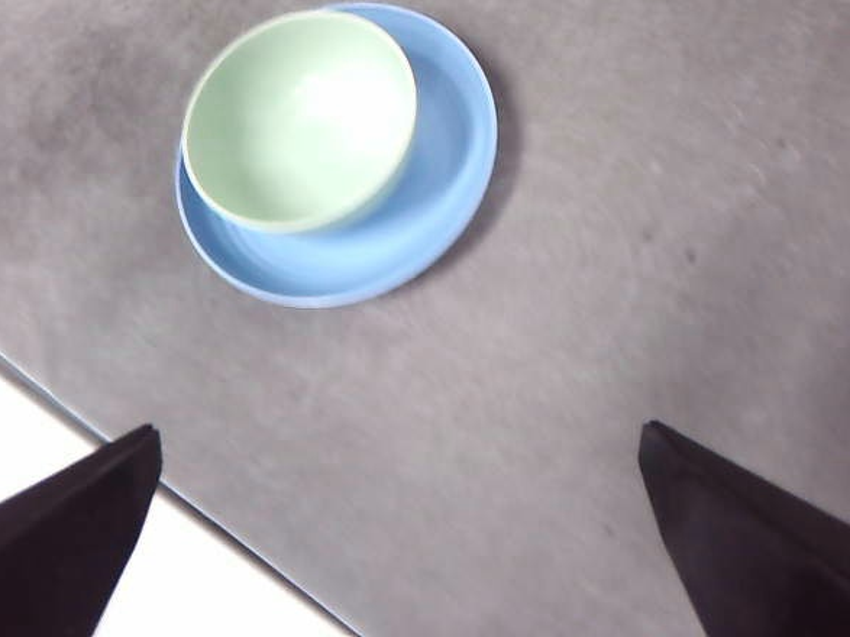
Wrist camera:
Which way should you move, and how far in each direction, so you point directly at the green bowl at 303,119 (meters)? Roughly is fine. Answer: 0.06 meters to the left and 0.02 meters up
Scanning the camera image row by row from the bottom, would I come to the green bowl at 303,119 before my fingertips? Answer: no
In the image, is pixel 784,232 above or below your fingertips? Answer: above
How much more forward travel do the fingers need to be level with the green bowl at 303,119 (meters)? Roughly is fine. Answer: ~0.32 meters
